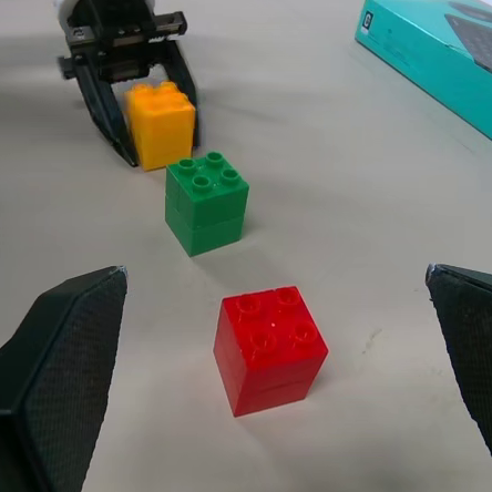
If you measured straight from the small green studded plastic cube at 208,193 to the red cube at 269,346 with a ruler, what would you get (inches)? Round it.
3 in.
If I'm looking through this camera, how far away is the red cube at 269,346 (inches)? Round it.
6 in.
Guess how far the small green studded plastic cube at 208,193 is from the lens. I need it in inches. Round it.
8 in.
Verify: width of the small green studded plastic cube at 208,193 > 4 in? Answer yes or no.
No.
